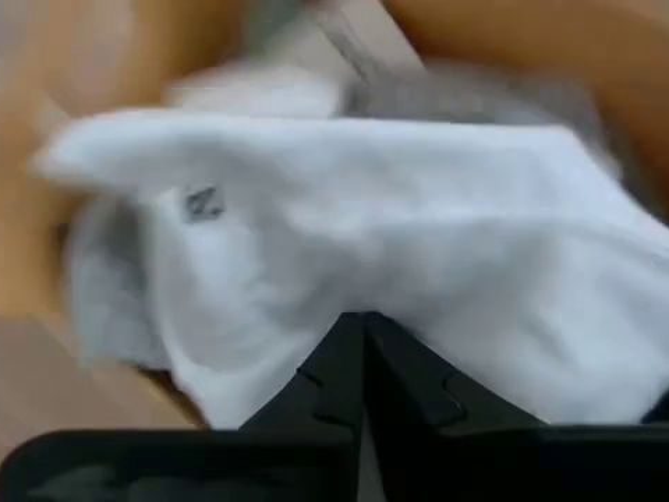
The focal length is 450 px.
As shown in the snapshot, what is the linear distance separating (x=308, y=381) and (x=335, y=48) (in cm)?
9.4

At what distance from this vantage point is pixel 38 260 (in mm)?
135

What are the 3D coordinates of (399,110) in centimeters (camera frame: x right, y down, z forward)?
(1.7, -3.8, 12.2)

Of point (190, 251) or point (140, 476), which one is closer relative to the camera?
point (140, 476)

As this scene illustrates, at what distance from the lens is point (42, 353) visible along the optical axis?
20.8 cm

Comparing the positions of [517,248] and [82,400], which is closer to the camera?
[517,248]

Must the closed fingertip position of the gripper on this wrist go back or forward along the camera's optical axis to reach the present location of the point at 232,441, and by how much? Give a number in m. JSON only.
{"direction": "back", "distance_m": 0.075}

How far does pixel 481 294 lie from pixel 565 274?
17mm

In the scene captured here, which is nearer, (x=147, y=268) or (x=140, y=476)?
(x=140, y=476)

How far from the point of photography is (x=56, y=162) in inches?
4.23

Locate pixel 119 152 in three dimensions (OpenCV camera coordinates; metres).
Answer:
(-0.052, -0.024, 0.106)

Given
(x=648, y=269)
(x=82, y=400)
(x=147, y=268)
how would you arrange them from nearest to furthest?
1. (x=648, y=269)
2. (x=147, y=268)
3. (x=82, y=400)

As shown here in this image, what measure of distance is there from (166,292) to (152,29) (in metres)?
0.080

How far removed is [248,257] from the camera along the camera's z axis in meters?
0.109

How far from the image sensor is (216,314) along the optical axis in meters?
0.107

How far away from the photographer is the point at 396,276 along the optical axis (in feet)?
0.330

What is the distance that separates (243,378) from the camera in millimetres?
109

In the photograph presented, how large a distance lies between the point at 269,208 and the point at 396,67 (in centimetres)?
5.4

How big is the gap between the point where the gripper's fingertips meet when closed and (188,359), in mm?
46

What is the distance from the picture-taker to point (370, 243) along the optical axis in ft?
0.323

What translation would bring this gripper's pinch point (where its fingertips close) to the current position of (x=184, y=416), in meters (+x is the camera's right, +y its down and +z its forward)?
(-0.050, 0.028, 0.016)

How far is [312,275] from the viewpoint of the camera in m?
0.105

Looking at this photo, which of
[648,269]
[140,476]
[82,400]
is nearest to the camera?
[140,476]

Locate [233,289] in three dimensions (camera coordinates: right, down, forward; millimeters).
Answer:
(-24, 9, 108)

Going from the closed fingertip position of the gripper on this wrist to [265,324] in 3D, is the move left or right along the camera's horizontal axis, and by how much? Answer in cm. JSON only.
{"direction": "left", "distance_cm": 2.5}

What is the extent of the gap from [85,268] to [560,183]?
0.122m

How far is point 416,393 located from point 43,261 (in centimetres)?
12.5
